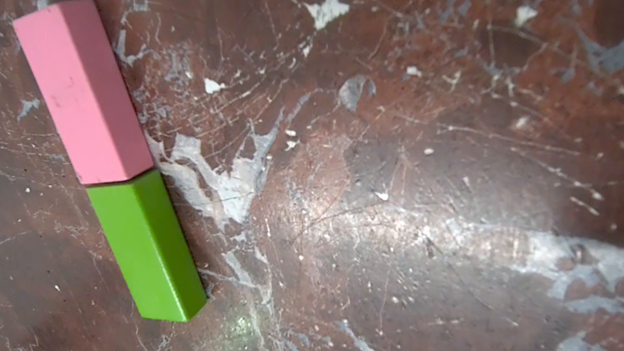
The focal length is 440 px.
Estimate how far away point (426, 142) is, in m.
0.128
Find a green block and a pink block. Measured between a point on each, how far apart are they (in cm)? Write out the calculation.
Green block: at (134, 206), depth ~ 17.0 cm
Pink block: at (60, 32), depth ~ 15.0 cm
Difference in the image plane ~ 5.9 cm
Depth difference = 17.0 - 15.0 = 2.0 cm
Distance = sqrt(difference in the image plane**2 + depth difference**2) = sqrt(5.9**2 + 2.0**2) = 6.2 cm
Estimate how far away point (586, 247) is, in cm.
12.1
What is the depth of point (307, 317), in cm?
17.6
